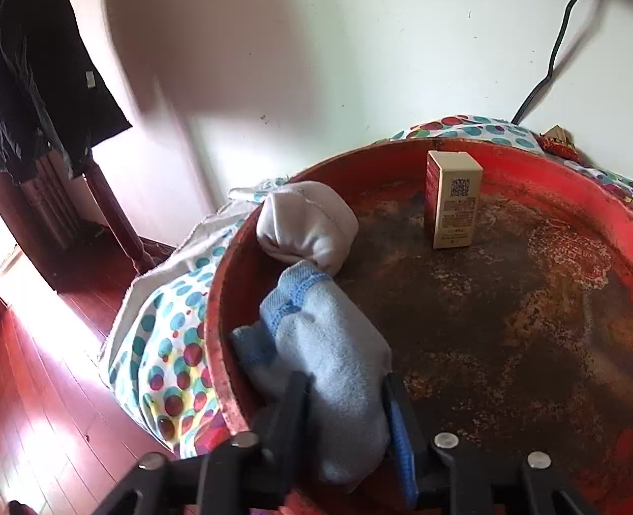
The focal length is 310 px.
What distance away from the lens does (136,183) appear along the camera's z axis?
3.473ft

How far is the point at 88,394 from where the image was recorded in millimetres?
865

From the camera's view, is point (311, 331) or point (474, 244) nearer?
point (311, 331)

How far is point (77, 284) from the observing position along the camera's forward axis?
4.584ft

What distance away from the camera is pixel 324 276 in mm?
150

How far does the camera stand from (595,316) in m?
0.141

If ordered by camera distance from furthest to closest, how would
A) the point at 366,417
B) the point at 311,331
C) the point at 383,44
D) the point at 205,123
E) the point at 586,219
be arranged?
the point at 205,123
the point at 383,44
the point at 586,219
the point at 311,331
the point at 366,417

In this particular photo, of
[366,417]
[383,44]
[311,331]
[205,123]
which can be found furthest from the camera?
[205,123]

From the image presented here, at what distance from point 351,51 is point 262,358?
471 millimetres

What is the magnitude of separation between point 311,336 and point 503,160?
0.257 meters

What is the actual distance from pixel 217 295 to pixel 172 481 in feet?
0.346

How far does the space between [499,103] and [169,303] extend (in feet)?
1.728

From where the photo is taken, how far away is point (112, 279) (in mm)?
1336

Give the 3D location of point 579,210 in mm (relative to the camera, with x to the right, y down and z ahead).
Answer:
(241, -54, 213)

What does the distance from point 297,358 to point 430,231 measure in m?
0.138

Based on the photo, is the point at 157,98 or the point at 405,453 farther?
the point at 157,98

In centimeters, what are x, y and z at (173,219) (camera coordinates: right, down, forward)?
(-53.3, -15.4, 107.4)

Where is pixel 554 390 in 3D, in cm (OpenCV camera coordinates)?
(12.4, 6.6, 11.7)

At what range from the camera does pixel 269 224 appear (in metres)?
0.190

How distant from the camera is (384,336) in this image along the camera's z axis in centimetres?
16.4

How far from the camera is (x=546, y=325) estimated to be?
14.7 cm

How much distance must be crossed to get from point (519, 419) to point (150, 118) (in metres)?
1.007

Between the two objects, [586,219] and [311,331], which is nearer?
[311,331]
